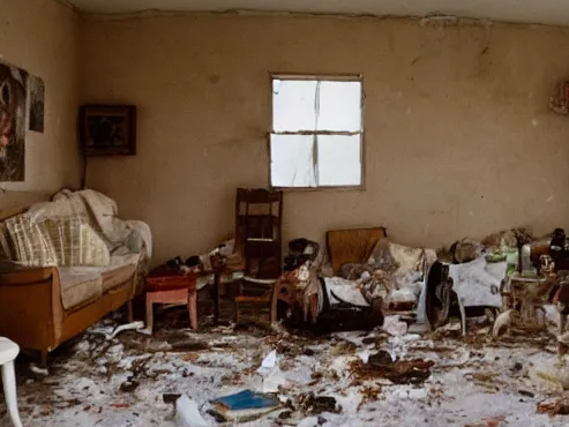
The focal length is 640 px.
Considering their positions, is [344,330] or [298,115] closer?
[344,330]

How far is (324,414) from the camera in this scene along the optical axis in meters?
3.51

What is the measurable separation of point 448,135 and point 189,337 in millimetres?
3463

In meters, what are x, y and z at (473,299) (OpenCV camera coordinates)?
(1.58, 0.72, 5.21)

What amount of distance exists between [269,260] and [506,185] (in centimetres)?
272

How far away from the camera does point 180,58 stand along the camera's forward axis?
6535 mm

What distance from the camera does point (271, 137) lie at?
21.6 ft

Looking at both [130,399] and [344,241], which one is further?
[344,241]

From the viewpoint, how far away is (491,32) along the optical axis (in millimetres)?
6679

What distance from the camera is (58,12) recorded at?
6.07 meters

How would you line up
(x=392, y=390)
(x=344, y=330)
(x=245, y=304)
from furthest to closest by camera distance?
(x=245, y=304) > (x=344, y=330) > (x=392, y=390)

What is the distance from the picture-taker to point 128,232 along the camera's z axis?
6.07 meters

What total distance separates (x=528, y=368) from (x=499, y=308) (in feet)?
3.65

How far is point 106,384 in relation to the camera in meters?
4.13

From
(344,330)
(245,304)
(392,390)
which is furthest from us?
(245,304)

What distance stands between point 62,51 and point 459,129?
4021mm

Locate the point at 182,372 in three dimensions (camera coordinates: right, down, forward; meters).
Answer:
(-0.67, 1.06, 4.33)

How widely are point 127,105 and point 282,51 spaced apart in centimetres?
163

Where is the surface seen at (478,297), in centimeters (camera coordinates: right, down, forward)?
(162, 70, 521)

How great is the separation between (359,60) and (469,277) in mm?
2596

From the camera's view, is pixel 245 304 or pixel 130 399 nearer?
pixel 130 399

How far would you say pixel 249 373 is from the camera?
14.1ft

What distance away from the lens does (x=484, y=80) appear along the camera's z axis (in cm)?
673
